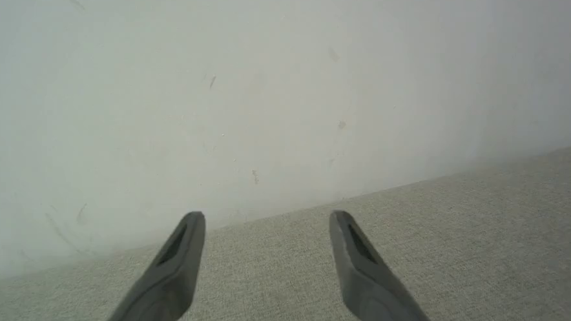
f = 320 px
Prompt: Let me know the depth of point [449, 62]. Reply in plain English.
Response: It's 15.7 inches away.

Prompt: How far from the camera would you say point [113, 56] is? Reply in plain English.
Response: 11.7 inches or so.

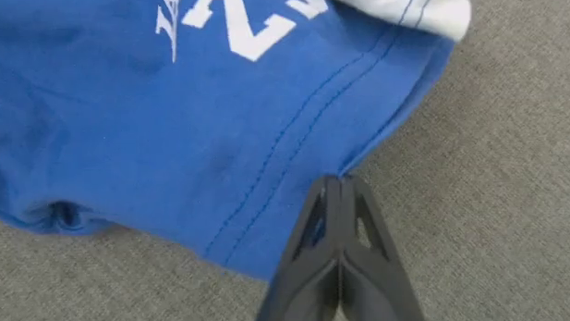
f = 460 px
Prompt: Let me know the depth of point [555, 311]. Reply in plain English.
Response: It's 6.8 inches away.

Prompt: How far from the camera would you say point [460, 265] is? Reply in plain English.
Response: 6.9 inches or so.

